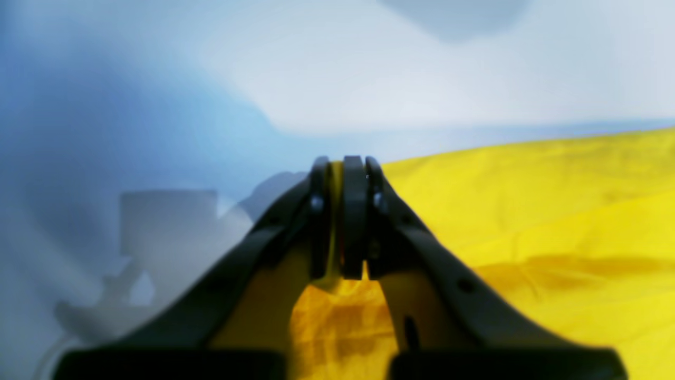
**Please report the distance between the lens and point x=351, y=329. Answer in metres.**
0.140 m, roughly.

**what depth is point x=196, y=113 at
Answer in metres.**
About 0.144 m.

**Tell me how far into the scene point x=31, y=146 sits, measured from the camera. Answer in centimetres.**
The camera is 14.0 cm from point x=31, y=146.

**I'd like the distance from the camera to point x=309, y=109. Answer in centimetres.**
It's 14.6 cm away.

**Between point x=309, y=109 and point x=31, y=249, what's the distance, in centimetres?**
Estimated: 15.9 cm.

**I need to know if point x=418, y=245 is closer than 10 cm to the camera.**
Yep

